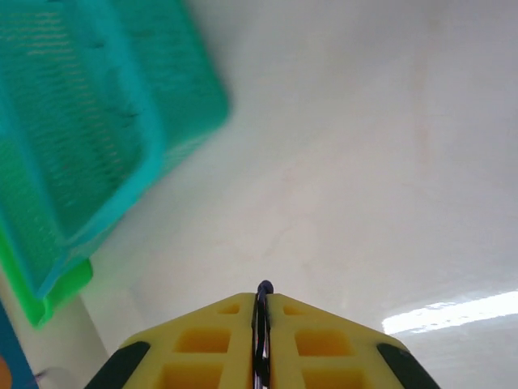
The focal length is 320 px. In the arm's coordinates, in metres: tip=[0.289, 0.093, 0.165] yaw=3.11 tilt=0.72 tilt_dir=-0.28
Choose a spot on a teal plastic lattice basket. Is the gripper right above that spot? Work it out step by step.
Teal plastic lattice basket: pixel (83, 131)
Going straight down, the gripper lands at: (411, 197)
Error right in the picture ≈ -0.364 m
Error up in the picture ≈ 0.018 m
Picture right, in the arm's axes = (cos(yaw), sin(yaw)) = (cos(3.11), sin(3.11)) = (-1.000, 0.032)
Picture up, in the arm's axes = (-sin(yaw), cos(yaw)) = (-0.032, -1.000)
Move = error right * picture right + error up * picture up = -0.364 * (-1.000, 0.032) + 0.018 * (-0.032, -1.000) = (0.363, -0.030) m
New position = tip + move = (0.289, 0.093) + (0.363, -0.030) = (0.652, 0.063) m
Distance to move = sqrt(0.363^2 + (-0.030)^2) = 0.364 m
Lined up (within 0.02 m)? 0.364 >= 0.02, so no
